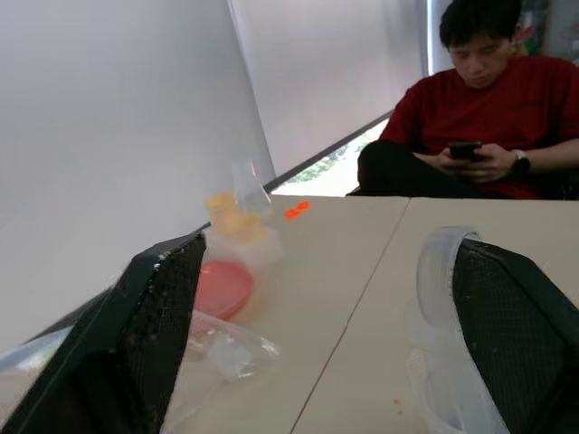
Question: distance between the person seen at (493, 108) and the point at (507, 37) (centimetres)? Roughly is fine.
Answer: About 19 centimetres.

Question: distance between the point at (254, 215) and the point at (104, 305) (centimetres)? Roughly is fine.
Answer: About 53 centimetres.

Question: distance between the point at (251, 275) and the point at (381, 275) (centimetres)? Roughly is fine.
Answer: About 19 centimetres.

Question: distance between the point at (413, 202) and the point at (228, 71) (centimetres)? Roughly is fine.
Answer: About 59 centimetres.

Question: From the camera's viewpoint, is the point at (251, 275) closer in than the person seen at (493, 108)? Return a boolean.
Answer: True

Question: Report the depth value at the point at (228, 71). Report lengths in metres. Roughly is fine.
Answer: About 0.94 metres.

